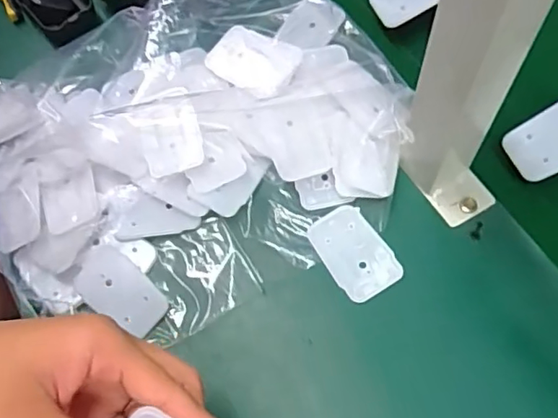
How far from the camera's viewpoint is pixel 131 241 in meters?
0.42

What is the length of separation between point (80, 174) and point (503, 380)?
0.33 m

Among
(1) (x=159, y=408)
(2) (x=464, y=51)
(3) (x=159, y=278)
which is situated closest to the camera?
(1) (x=159, y=408)

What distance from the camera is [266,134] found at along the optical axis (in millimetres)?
439

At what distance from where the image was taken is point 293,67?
0.45 meters

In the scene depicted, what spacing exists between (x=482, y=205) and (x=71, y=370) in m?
0.31

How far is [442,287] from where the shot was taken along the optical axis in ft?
1.30

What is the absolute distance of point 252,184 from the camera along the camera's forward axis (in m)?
0.43

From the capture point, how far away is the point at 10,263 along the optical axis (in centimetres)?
41.7

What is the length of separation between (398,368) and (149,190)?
21.9 centimetres

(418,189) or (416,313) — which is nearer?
(416,313)

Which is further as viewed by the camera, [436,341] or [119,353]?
[436,341]

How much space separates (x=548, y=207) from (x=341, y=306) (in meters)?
0.17

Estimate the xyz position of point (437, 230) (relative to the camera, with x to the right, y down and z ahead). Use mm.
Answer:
(114, 16, 417)

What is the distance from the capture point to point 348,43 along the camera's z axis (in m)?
0.47

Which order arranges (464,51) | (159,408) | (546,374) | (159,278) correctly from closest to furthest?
(159,408) → (464,51) → (546,374) → (159,278)

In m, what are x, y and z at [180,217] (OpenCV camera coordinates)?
(-0.076, 0.007, 0.429)

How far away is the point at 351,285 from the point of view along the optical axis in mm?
403

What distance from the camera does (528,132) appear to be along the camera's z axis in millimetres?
422

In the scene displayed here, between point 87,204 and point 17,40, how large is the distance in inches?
8.71

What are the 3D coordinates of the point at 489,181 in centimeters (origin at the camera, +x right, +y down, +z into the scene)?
(15.3, -1.9, 42.8)

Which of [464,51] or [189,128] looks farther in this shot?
[189,128]

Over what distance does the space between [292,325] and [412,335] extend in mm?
81
